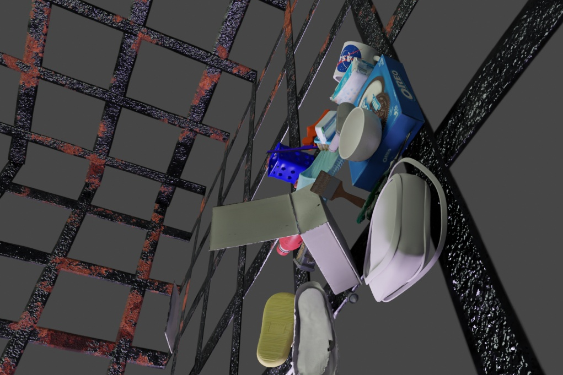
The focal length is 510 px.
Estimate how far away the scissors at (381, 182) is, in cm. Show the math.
Opposite edges: (407, 133), (361, 222)
True size across the line of sight ≈ 18.7 cm
Apparent size = sqrt((407 - 361)^2 + (222 - 133)^2) = 100 px
Distance from the camera = focal length * true size / apparent size = 510 * 18.7 / 100 = 95.4 cm
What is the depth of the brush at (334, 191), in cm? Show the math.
Opposite edges: (315, 180), (364, 204)
True size across the line of sight ≈ 10.6 cm
Apparent size = sqrt((364 - 315)^2 + (204 - 180)^2) = 55 px
Distance from the camera = focal length * true size / apparent size = 510 * 10.6 / 55 = 98.3 cm
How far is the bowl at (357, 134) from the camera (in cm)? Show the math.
Opposite edges: (359, 106), (359, 161)
True size across the line of sight ≈ 10.5 cm
Apparent size = 161 - 106 = 55 px
Distance from the camera = focal length * true size / apparent size = 510 * 10.5 / 55 = 97.4 cm
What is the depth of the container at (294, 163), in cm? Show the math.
Opposite edges: (268, 151), (311, 164)
True size across the line of sight ≈ 13.3 cm
Apparent size = sqrt((311 - 268)^2 + (164 - 151)^2) = 45 px
Distance from the camera = focal length * true size / apparent size = 510 * 13.3 / 45 = 150.7 cm
